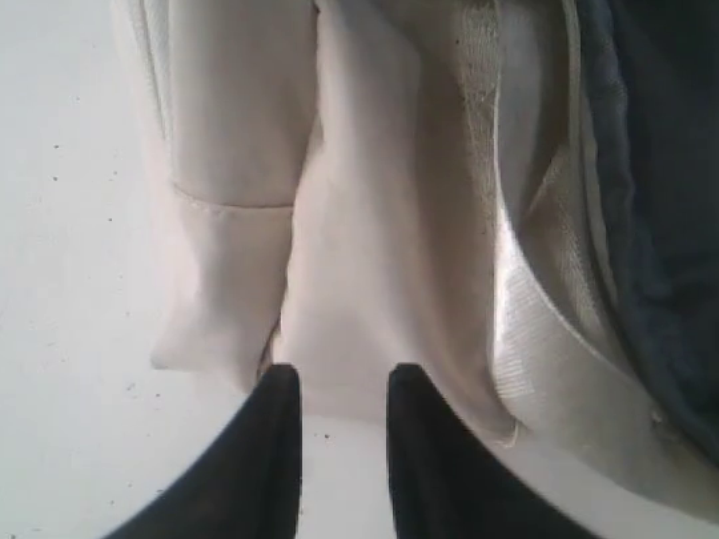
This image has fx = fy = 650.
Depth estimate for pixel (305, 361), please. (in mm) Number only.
176
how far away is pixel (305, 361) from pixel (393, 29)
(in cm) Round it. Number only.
9
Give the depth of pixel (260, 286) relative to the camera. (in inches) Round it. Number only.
7
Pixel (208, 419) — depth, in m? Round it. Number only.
0.22
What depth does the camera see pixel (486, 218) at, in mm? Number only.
169
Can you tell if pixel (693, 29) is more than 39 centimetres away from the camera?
No.
